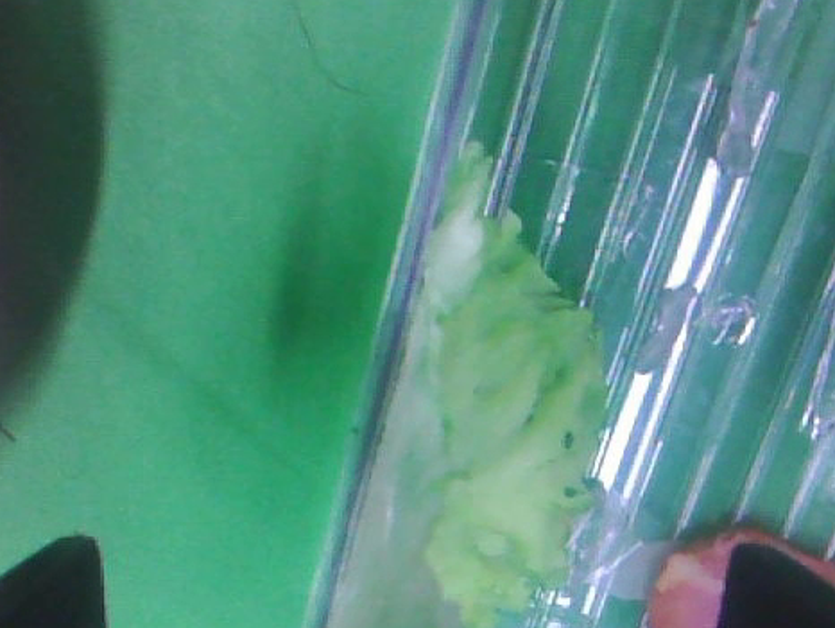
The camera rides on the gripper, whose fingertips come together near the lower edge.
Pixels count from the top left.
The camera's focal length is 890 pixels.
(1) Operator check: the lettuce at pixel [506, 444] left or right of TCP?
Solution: Right, no doubt.
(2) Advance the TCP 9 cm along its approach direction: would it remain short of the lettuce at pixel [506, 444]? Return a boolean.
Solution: False
